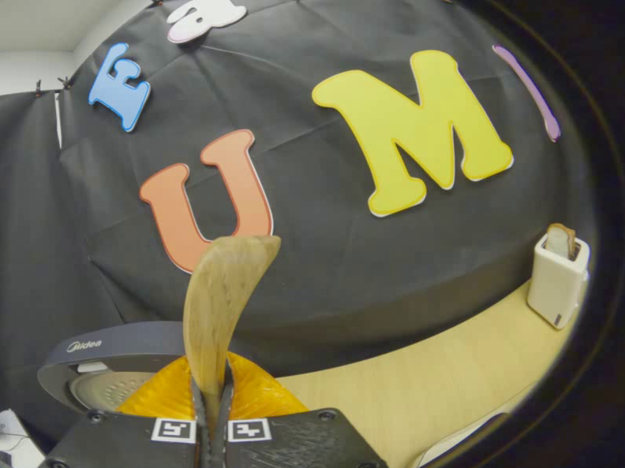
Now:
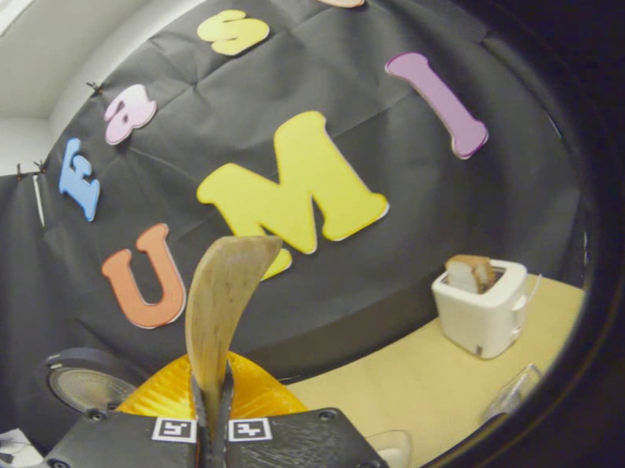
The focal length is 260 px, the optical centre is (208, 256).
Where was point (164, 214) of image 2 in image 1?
[250, 119]
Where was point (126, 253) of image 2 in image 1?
[182, 168]
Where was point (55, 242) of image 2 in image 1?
[75, 161]
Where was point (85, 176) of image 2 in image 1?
[130, 79]
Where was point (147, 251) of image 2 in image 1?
[217, 165]
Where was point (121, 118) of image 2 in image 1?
[191, 20]
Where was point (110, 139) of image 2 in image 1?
[174, 38]
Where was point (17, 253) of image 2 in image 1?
[24, 177]
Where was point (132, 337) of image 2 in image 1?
[173, 286]
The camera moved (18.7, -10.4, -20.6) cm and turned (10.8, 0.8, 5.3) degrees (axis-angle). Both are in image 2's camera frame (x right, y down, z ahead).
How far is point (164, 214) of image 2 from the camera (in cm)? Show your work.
In image 1: (250, 119)
Lens distortion: too large to triangulate
Estimated depth ≈ 72.5 cm
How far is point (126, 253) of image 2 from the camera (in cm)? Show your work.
In image 1: (182, 168)
Lens distortion: too large to triangulate
Estimated depth ≈ 80.6 cm
